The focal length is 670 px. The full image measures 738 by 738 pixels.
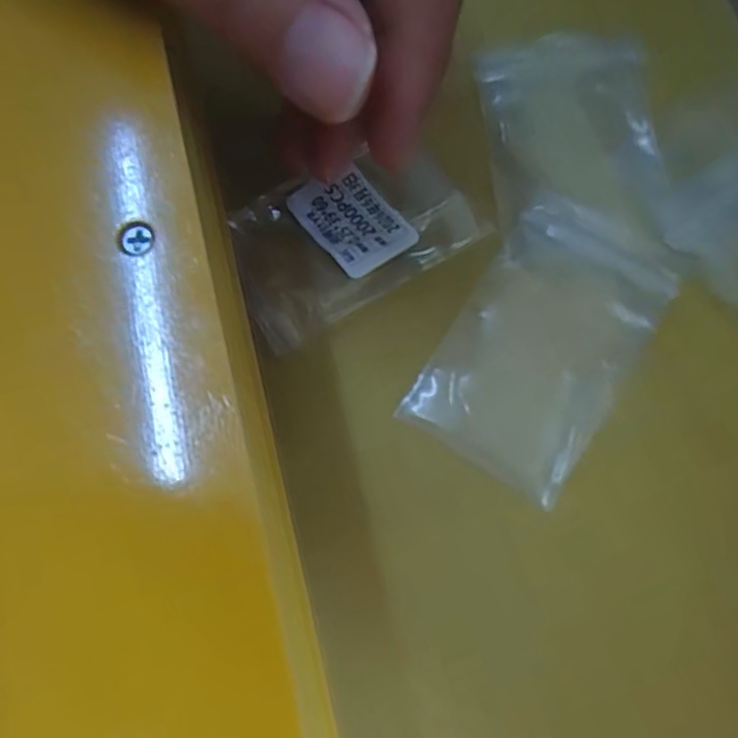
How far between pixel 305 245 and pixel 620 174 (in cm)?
7.7

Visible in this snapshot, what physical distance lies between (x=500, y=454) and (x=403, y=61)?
81 millimetres

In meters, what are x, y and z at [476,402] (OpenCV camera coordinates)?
(0.024, 0.007, 0.150)

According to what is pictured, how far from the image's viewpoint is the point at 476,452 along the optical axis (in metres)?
0.15

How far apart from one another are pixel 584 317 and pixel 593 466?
0.03 m

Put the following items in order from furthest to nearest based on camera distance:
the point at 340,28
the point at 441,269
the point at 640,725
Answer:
the point at 441,269 > the point at 640,725 > the point at 340,28

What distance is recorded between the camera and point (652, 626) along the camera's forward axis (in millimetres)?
138

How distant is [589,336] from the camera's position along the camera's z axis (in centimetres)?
15.0

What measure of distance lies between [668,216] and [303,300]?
0.284ft

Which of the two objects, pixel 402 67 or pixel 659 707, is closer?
pixel 402 67

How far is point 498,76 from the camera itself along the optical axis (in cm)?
17.4

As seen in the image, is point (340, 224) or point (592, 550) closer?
point (592, 550)

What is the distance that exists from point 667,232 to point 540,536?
7.5 centimetres

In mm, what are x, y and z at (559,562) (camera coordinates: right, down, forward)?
(39, 40, 140)

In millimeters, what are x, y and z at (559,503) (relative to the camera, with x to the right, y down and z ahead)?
(40, 28, 142)

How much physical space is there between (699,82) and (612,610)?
135mm

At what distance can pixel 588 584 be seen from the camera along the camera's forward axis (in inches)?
5.48

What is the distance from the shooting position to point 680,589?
13.9 centimetres

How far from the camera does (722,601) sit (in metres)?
0.14

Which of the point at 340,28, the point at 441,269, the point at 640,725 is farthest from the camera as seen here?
the point at 441,269

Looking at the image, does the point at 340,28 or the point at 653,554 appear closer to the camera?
the point at 340,28

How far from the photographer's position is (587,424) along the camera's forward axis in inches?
5.75

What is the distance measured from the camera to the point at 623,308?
0.15 metres
